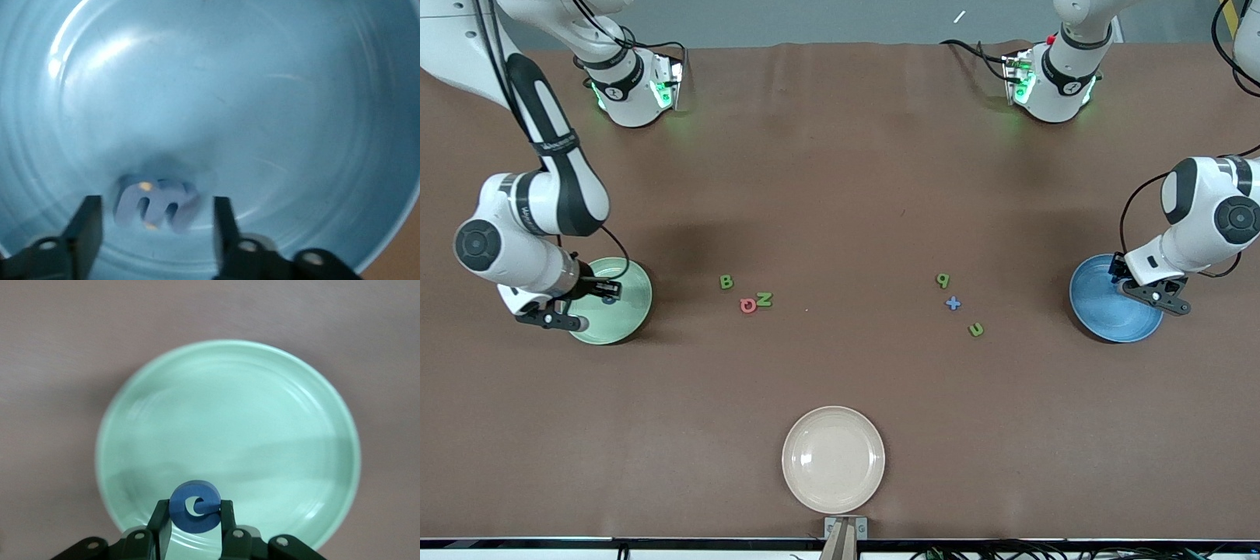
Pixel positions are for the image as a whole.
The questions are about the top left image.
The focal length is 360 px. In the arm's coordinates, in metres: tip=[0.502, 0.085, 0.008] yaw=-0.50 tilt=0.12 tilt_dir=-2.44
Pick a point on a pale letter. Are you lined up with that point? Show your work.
Pale letter: pixel (154, 202)
Going straight down, the gripper lands at: (157, 220)
Gap right in the image ≈ -0.001 m
Gap up in the image ≈ 0.010 m
Image right, in the arm's axes = (cos(yaw), sin(yaw)) = (cos(-0.50), sin(-0.50)) = (0.878, -0.479)
Image up, in the arm's axes = (-sin(yaw), cos(yaw)) = (0.479, 0.878)
Move = gap right * image right + gap up * image up = -0.001 * (0.878, -0.479) + 0.010 * (0.479, 0.878) = (0.004, 0.009) m
Target = tip + move = (0.502, 0.085) + (0.004, 0.009) = (0.506, 0.094) m
Length of the move = sqrt(0.004^2 + 0.009^2) = 0.010 m
Lined up (within 0.02 m)? 0.010 < 0.02, so yes
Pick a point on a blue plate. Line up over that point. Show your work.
Blue plate: pixel (295, 52)
Going straight down, the gripper lands at: (157, 220)
Gap right in the image ≈ 0.062 m
Gap up in the image ≈ 0.080 m
Image right, in the arm's axes = (cos(yaw), sin(yaw)) = (cos(-0.50), sin(-0.50)) = (0.878, -0.479)
Image up, in the arm's axes = (-sin(yaw), cos(yaw)) = (0.479, 0.878)
Move = gap right * image right + gap up * image up = 0.062 * (0.878, -0.479) + 0.080 * (0.479, 0.878) = (0.093, 0.041) m
Target = tip + move = (0.502, 0.085) + (0.093, 0.041) = (0.595, 0.126) m
Length of the move = sqrt(0.093^2 + 0.041^2) = 0.102 m
Already lined up (within 0.02 m)? 0.102 >= 0.02, so no
